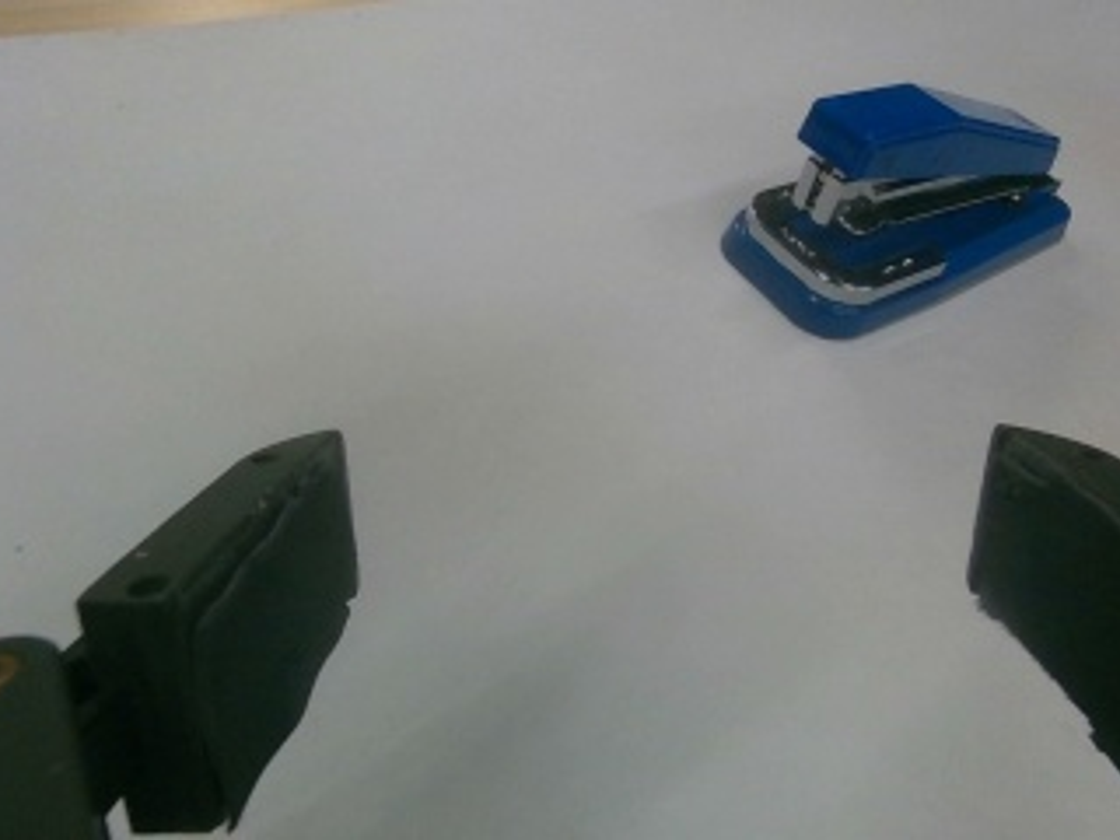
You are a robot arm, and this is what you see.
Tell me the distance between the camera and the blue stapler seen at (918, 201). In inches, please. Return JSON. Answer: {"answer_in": 9.3}
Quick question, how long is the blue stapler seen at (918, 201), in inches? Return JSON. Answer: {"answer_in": 4.1}
